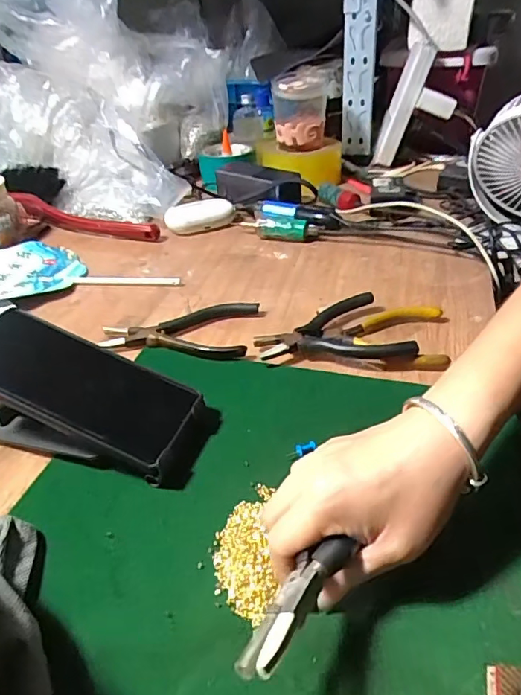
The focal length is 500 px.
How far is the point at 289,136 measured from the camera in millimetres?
750

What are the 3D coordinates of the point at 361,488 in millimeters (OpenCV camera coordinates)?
(48, 67, 236)

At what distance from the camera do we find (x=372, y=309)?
19.07 inches

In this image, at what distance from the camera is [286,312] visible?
492 mm

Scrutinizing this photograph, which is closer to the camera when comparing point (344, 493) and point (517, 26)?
point (344, 493)

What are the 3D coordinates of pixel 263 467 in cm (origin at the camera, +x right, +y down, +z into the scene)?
(0.2, 8.0, 33.5)

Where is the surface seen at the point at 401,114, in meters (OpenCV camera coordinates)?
(0.225, -0.371, 0.799)

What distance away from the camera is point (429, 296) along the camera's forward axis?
50.8 cm

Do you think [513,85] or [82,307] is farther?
[513,85]

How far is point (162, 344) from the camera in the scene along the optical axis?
45.0 centimetres

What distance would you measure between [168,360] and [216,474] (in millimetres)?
136

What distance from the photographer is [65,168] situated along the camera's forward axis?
750mm

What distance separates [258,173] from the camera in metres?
0.698

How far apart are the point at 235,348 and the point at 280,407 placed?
0.075 m

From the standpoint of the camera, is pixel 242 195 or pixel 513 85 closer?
pixel 242 195

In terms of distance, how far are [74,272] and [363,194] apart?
0.433 m

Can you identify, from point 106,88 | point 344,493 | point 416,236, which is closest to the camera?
point 344,493

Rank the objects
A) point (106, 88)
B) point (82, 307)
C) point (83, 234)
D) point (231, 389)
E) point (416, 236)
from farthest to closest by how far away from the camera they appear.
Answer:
point (106, 88)
point (83, 234)
point (416, 236)
point (82, 307)
point (231, 389)

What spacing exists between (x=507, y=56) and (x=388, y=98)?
262mm

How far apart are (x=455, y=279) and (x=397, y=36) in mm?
694

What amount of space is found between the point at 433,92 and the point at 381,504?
75.8cm

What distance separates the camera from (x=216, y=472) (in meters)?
0.335

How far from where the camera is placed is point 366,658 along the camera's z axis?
0.790 feet
